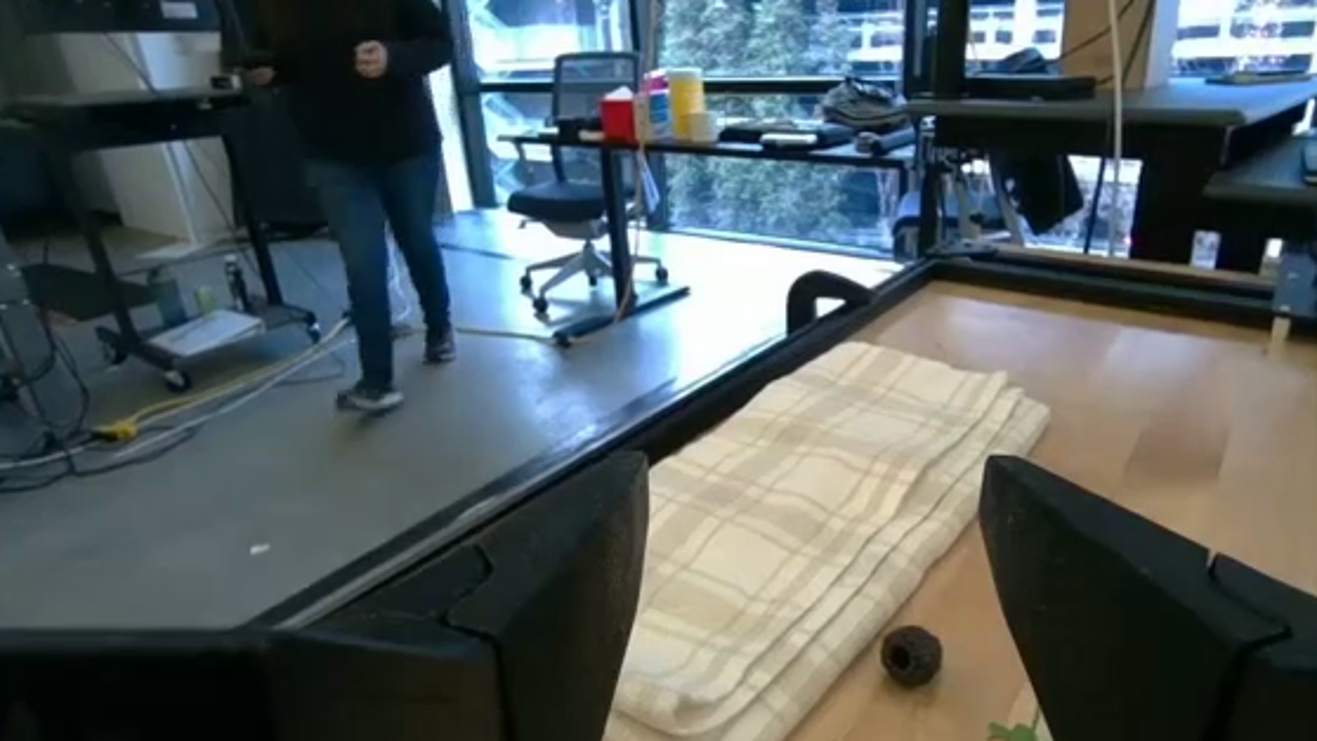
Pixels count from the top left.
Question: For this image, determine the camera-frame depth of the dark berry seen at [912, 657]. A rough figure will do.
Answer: 29 centimetres.

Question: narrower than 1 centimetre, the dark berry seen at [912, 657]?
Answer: No.

